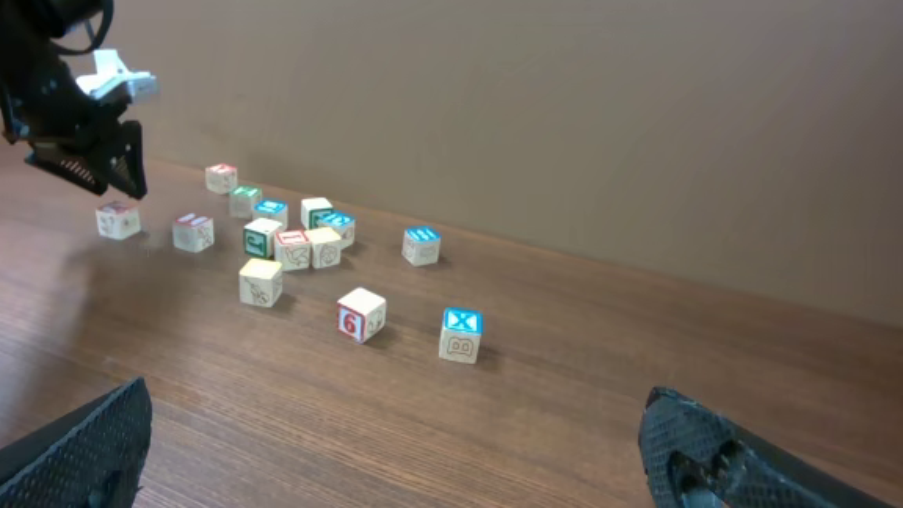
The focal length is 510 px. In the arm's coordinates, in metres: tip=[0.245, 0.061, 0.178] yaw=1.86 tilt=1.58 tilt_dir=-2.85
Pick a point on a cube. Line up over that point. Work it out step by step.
Cube: pixel (361, 304)
Spot straight below the gripper: below the image
Error right in the image ≈ -0.013 m
Error up in the image ≈ 0.278 m
Image right, in the arm's axes = (cos(yaw), sin(yaw)) = (cos(1.86), sin(1.86)) = (-0.285, 0.958)
Image up, in the arm's axes = (-sin(yaw), cos(yaw)) = (-0.958, -0.285)
Move = error right × image right + error up × image up = -0.013 × (-0.285, 0.958) + 0.278 × (-0.958, -0.285) = (-0.263, -0.092) m
Goal = tip + move = (0.245, 0.061) + (-0.263, -0.092) = (-0.018, -0.031) m
Distance to move = √((-0.263)² + (-0.092)²) = 0.279 m
Already lined up (within 0.02 m)? 0.279 ≥ 0.02, so no
